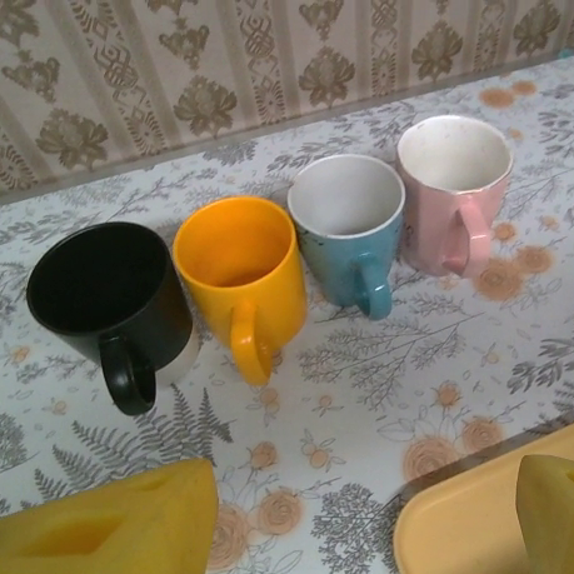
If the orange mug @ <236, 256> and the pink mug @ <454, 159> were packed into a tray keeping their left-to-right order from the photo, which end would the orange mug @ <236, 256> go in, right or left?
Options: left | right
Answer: left
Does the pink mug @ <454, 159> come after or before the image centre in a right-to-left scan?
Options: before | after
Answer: before
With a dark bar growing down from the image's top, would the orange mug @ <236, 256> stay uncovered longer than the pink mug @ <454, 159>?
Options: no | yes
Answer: yes
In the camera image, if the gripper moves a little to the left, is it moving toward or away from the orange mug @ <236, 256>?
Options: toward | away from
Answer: toward
